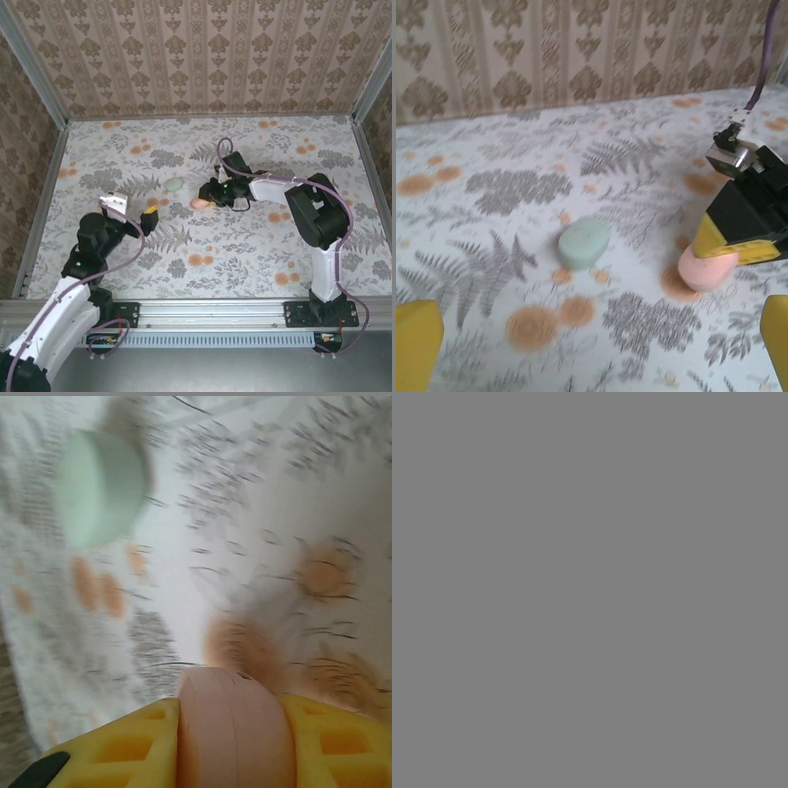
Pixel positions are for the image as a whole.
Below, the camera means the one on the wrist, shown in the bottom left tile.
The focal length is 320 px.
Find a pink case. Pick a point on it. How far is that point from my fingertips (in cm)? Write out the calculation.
Where the fingertips would meet: at (232, 713), depth ≈ 9.3 cm
Pink case: at (230, 731), depth ≈ 7.1 cm
Ahead = object depth − fingertip depth = 7.1 − 9.3 = -2.2 cm
Right of the fingertips ≈ -0.1 cm
Down from the fingertips ≈ -0.4 cm
Total distance = √(ahead² + right² + down²) = √((-2.2)² + (-0.1)² + (-0.4)²) = 2.2 cm
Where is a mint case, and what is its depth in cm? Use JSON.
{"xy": [100, 486], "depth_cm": 12.1}
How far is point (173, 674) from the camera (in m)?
0.163
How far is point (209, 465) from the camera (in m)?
0.112
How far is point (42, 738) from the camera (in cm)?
49.1
